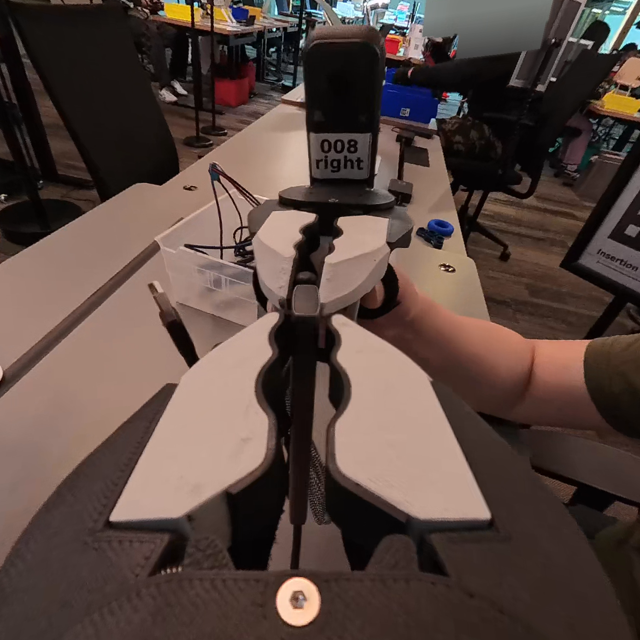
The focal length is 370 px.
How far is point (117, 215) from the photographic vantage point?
70.8 cm

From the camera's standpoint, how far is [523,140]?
199.8 centimetres

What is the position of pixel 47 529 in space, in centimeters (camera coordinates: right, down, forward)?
(-4.6, 3.5, 5.9)

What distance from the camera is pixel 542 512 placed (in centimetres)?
6.3

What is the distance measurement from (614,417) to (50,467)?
20.87 inches

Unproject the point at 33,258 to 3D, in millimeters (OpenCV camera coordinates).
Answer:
(-441, -94, 565)

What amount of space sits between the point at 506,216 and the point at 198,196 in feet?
9.585

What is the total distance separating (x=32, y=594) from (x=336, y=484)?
49 mm

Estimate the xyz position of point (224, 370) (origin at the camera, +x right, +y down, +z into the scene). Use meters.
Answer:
(-0.026, 0.013, 0.097)

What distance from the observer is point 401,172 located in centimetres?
129.8

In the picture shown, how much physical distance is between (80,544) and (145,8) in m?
4.909

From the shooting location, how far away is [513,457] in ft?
0.242

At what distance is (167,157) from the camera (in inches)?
47.27

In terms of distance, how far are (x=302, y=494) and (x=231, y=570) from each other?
108 mm

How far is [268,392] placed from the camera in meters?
0.094

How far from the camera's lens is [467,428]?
0.265 feet

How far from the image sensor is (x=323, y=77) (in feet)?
0.707

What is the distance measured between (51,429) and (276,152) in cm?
112.3
